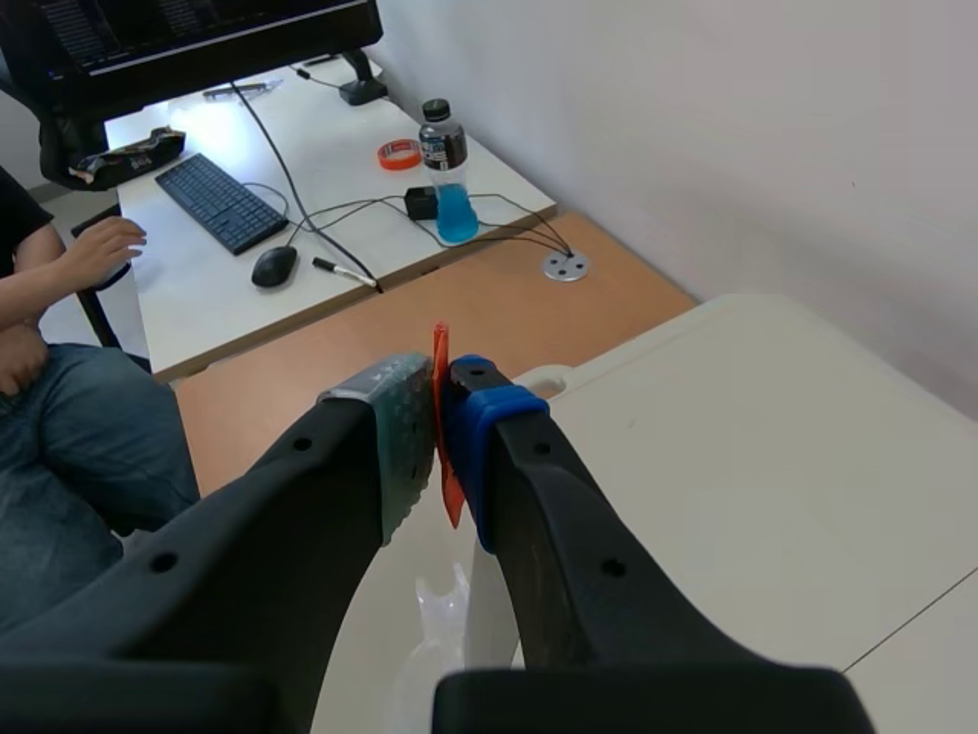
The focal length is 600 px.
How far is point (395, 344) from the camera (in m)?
0.854
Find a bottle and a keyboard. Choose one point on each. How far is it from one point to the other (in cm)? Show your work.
Bottle: pixel (443, 136), depth ≈ 86.2 cm
Keyboard: pixel (239, 220), depth ≈ 108.4 cm
Difference across the image ≈ 39.9 cm
Depth difference = 108.4 − 86.2 = 22.2 cm
Distance = √(difference across the image² + depth difference²) = √(39.9² + 22.2²) = 45.7 cm
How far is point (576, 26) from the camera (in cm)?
80.1
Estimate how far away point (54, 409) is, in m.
1.019
